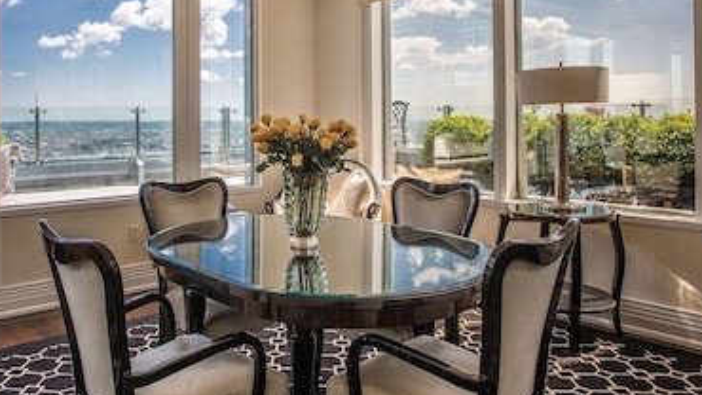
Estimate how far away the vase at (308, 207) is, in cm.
255.5
